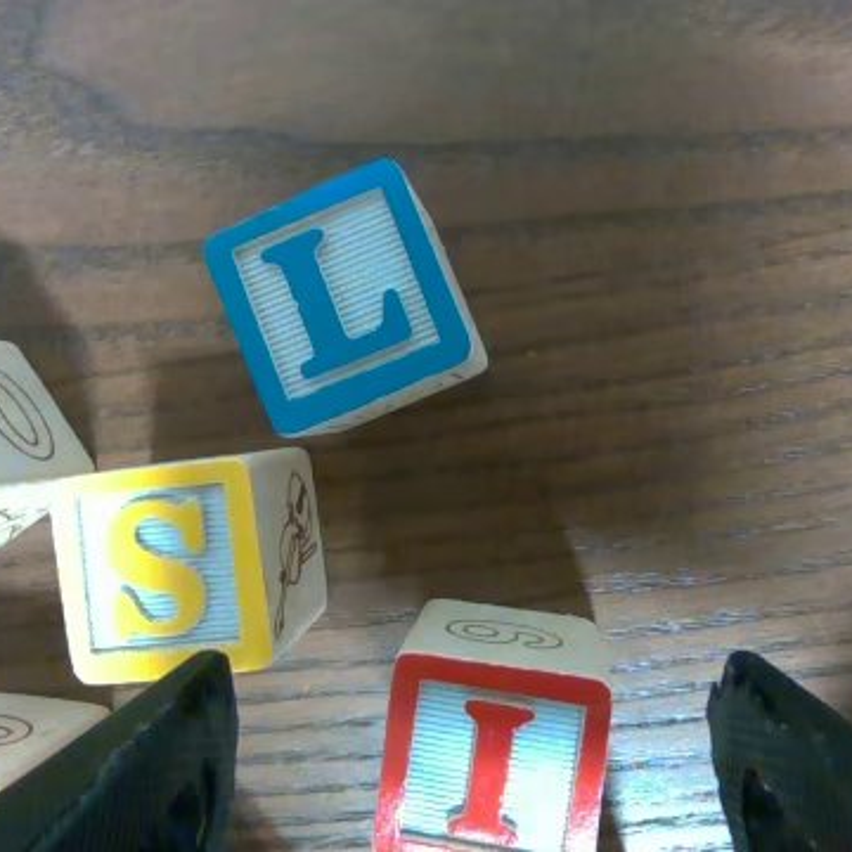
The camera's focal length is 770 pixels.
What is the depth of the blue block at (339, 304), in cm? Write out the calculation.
Actual size: about 3.0 cm
Opposite edges: (241, 346), (446, 259)
Size in pixels = sqrt((446 - 241)^2 + (346 - 259)^2) = 223 px
Depth = focal length * actual size / size in pixels = 770 * 3.0 / 223 = 10.4 cm
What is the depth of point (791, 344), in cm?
12.8
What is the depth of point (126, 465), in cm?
13.9
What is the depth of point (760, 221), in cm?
12.8
